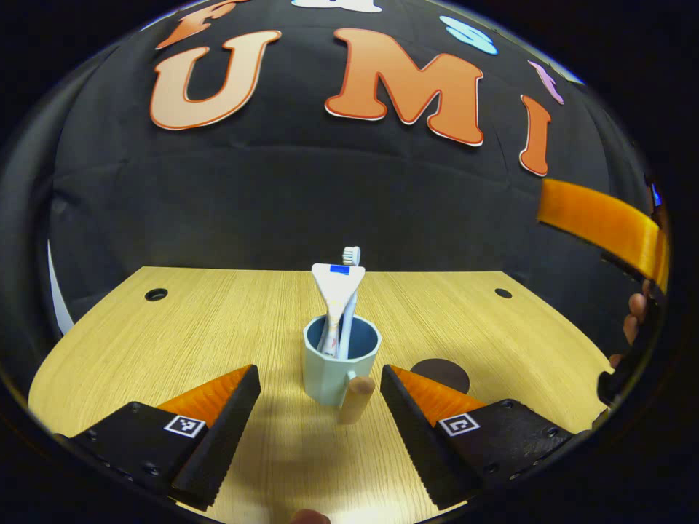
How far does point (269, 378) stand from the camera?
0.264 m

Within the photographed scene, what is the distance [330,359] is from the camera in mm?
194

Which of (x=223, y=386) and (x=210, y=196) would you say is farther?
(x=210, y=196)

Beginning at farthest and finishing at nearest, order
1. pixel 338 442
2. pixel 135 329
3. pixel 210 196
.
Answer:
pixel 210 196, pixel 135 329, pixel 338 442

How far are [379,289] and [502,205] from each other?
51.5 centimetres

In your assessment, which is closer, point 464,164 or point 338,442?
point 338,442

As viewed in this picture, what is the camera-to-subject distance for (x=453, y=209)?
1.950ft

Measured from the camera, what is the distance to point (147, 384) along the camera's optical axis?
184mm

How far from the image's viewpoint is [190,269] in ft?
1.702

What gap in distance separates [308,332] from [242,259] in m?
0.393

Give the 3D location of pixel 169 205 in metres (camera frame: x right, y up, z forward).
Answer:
(-0.419, 0.158, 0.414)

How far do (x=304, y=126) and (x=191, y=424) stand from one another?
0.527m

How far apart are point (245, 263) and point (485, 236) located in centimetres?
72.3

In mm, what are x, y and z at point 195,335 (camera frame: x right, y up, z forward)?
(-253, -142, 308)

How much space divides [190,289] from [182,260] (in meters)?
0.126

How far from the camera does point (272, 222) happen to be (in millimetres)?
503

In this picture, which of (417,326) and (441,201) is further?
(441,201)

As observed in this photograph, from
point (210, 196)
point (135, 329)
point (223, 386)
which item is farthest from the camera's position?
point (210, 196)

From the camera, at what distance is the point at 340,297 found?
210mm

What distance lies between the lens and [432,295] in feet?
1.782

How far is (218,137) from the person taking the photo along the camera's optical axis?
366mm

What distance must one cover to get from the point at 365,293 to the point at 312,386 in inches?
12.37

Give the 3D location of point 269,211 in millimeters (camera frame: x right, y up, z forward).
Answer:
(-178, 130, 488)
